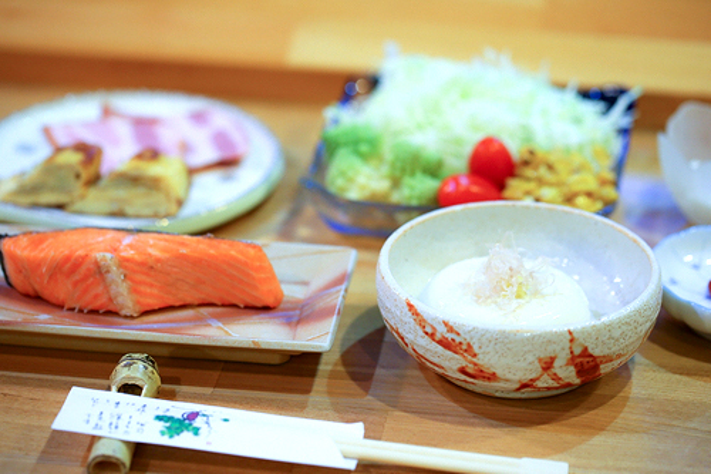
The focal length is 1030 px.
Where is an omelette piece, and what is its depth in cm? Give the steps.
Position in the image: (138, 188)
Endpoints: (66, 208), (188, 174)
Span in the image = sqrt((188 - 66)**2 + (208 - 174)**2) = 127 px
Real span ~ 6.9 cm
Depth = focal length * real span / span in the image = 1030 * 6.9 / 127 = 56.0 cm
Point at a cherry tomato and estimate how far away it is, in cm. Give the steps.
Position in the image: (465, 190)
Endpoints: (437, 192), (498, 190)
Span in the image = sqrt((498 - 437)**2 + (192 - 190)**2) = 61 px
Real span ~ 3.2 cm
Depth = focal length * real span / span in the image = 1030 * 3.2 / 61 = 54.0 cm
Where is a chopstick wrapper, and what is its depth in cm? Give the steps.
Position in the image: (205, 427)
Endpoints: (60, 410), (361, 439)
Span in the image = sqrt((361 - 60)**2 + (439 - 410)**2) = 302 px
Real span ~ 12.3 cm
Depth = focal length * real span / span in the image = 1030 * 12.3 / 302 = 42.0 cm
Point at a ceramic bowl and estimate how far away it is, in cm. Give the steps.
Position in the image: (519, 349)
Endpoints: (377, 289), (659, 303)
Span in the image = sqrt((659 - 377)**2 + (303 - 289)**2) = 282 px
Real span ~ 11.9 cm
Depth = focal length * real span / span in the image = 1030 * 11.9 / 282 = 43.5 cm
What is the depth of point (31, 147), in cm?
62.3
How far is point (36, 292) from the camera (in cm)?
48.1
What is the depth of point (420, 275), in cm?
48.2
